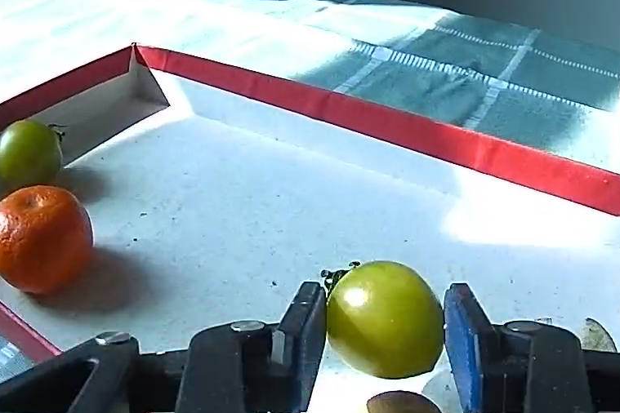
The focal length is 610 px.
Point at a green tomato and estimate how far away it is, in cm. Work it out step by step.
Position in the image: (383, 316)
Edge pixels: (384, 261), (384, 378)
Size in the image = 378 - 261 = 117 px
True size ≈ 2.8 cm
Distance from the camera = focal length × true size / size in the image = 610 × 2.8 / 117 = 14.6 cm
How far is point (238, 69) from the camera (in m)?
0.330
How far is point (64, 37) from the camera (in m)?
0.442
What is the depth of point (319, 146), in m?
0.317
